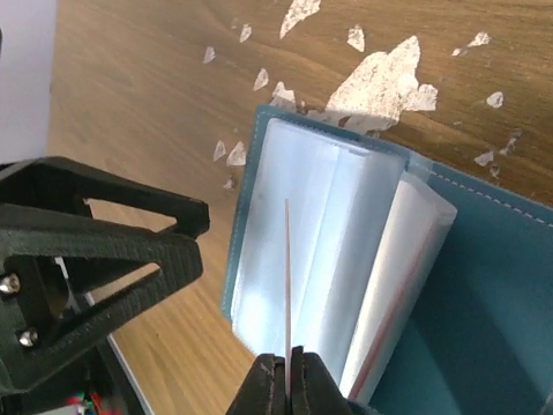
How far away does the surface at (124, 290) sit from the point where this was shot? 6.7 inches
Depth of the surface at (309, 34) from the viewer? 7.1 inches
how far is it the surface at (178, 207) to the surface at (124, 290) 2.0 inches
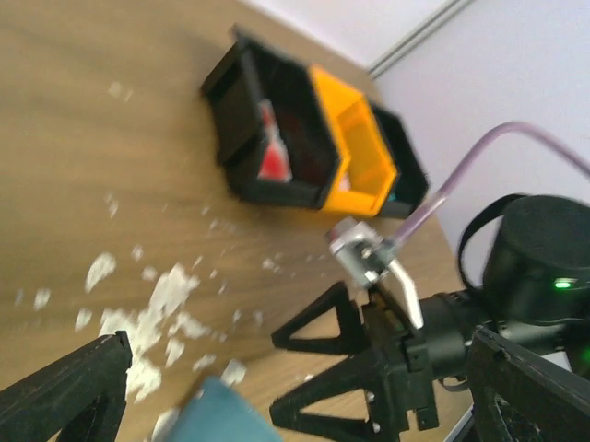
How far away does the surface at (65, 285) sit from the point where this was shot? 9.3 inches
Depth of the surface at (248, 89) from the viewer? 13.8 inches
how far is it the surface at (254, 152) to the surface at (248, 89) 2.5 inches
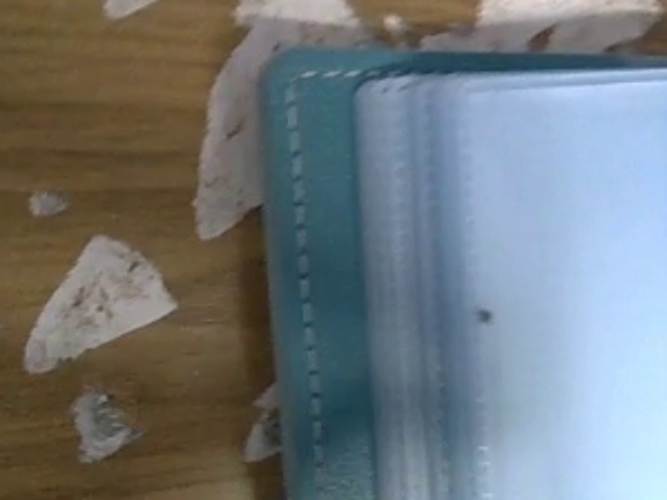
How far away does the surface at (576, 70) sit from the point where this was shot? 4.6 inches
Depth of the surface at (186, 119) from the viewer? 4.2 inches
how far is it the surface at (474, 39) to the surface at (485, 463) 2.3 inches
